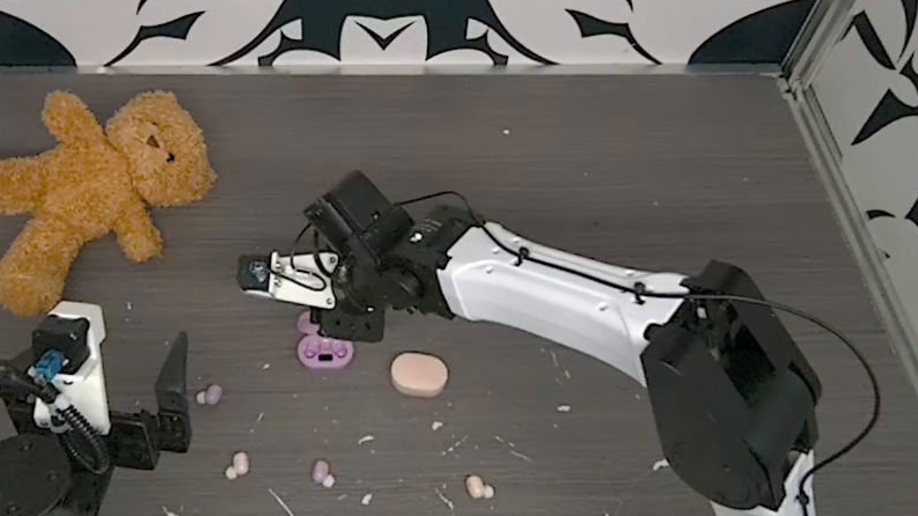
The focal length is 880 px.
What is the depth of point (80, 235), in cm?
101.2
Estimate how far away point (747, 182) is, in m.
1.132
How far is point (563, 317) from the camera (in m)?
0.595
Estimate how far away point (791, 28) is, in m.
1.242
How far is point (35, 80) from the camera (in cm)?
124.7
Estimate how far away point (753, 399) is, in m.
0.543
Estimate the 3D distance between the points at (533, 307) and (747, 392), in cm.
14.3
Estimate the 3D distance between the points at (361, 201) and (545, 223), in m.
0.418
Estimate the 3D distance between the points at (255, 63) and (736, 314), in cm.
86.7
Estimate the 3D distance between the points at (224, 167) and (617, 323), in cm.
65.9
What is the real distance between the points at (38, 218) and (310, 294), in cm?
37.6
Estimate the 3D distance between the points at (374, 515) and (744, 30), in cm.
84.9
